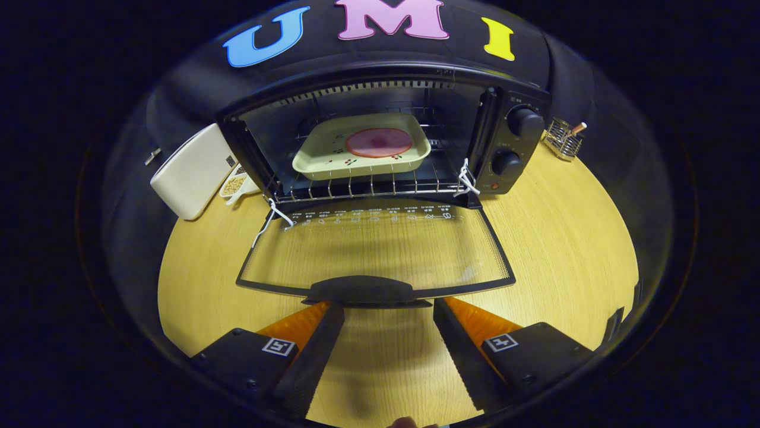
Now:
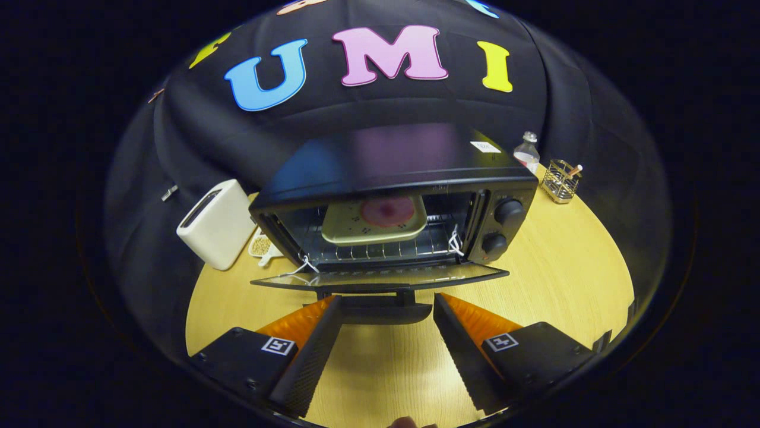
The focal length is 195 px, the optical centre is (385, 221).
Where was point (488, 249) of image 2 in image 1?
[500, 169]
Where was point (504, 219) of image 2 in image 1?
[520, 125]
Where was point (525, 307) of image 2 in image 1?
[542, 256]
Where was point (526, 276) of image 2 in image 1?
[538, 221]
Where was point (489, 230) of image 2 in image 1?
[501, 143]
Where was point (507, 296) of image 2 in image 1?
[521, 240]
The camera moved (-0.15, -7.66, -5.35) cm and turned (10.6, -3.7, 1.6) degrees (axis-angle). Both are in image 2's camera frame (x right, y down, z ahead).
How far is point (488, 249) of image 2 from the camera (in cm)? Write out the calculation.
Same point in image 1: (500, 169)
Lens distortion: too large to triangulate
Depth ≈ 23.7 cm
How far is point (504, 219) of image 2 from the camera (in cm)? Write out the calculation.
Same point in image 1: (520, 125)
Lens distortion: too large to triangulate
Depth ≈ 19.0 cm
